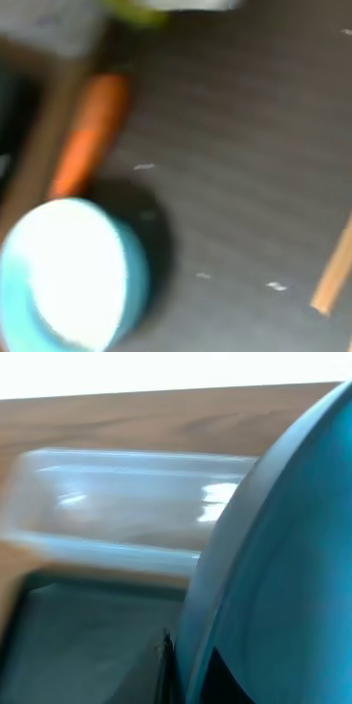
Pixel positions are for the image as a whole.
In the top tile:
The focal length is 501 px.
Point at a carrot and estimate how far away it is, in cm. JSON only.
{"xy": [89, 131], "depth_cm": 40.8}
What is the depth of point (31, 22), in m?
0.507
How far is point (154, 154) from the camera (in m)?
0.401
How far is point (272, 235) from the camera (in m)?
0.340
